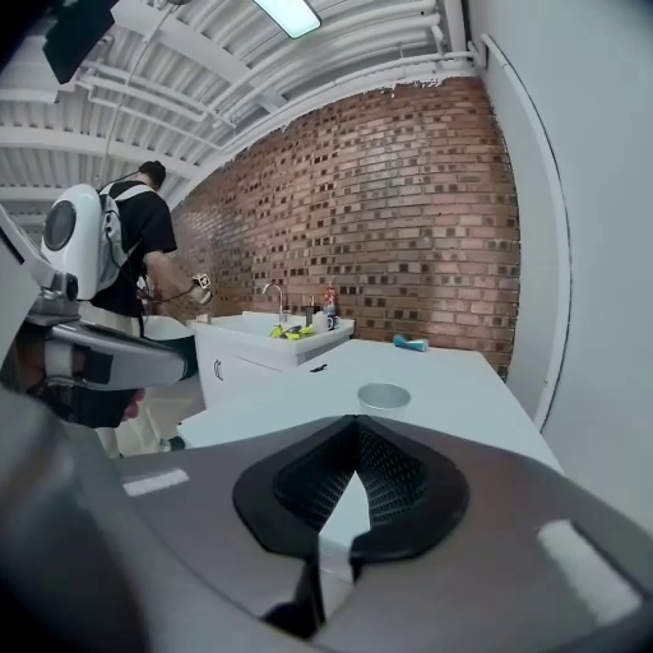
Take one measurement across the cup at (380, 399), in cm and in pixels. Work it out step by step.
Actual size ≈ 7.0 cm
Opposite edges: (358, 396), (408, 403)
Size in the image = √((408 − 358)² + (403 − 396)²) = 50 px
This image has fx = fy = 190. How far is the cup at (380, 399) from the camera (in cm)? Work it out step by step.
Distance from the camera = focal length × actual size ÷ size in the image = 190 × 7.0 ÷ 50 = 26.6 cm
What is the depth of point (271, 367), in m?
0.764
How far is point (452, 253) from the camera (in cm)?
83.7
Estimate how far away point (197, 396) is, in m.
1.522
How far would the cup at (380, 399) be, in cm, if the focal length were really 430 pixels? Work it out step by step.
Distance from the camera = focal length × actual size ÷ size in the image = 430 × 7.0 ÷ 50 = 60.2 cm
